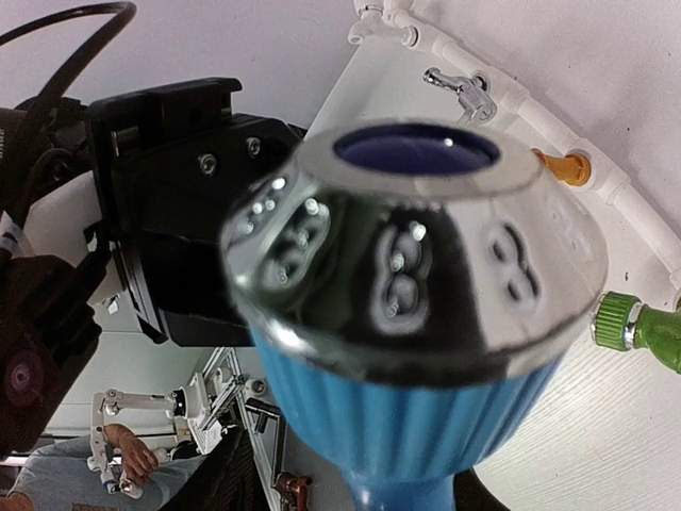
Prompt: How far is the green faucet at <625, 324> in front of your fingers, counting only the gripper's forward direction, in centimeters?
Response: 7.6 centimeters along the approach axis.

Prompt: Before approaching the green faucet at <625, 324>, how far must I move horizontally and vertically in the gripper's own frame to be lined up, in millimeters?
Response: It's 179 millimeters right and 27 millimeters down.

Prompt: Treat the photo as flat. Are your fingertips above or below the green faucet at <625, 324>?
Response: In the photo, the fingertips are below the green faucet at <625, 324>.

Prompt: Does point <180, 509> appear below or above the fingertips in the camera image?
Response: In the camera image, point <180, 509> is below the fingertips.

